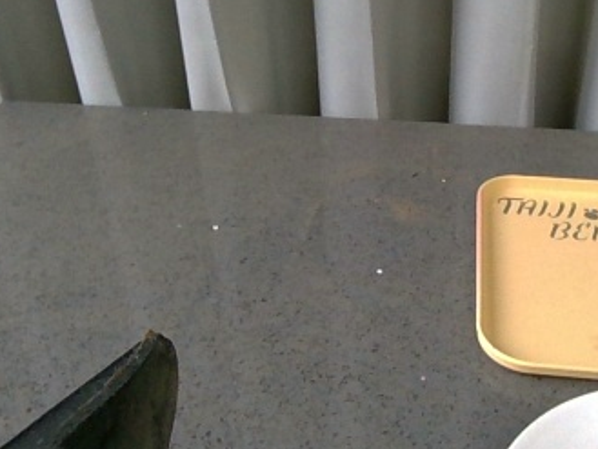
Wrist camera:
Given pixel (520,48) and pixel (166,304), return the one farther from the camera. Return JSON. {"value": "pixel (520,48)"}
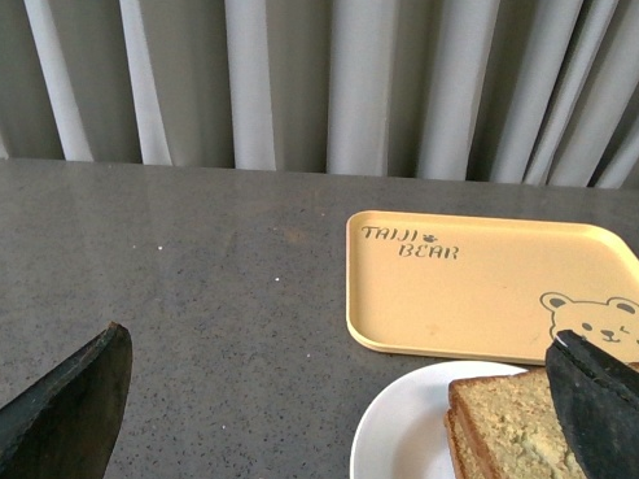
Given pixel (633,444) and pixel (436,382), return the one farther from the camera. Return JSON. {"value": "pixel (436,382)"}
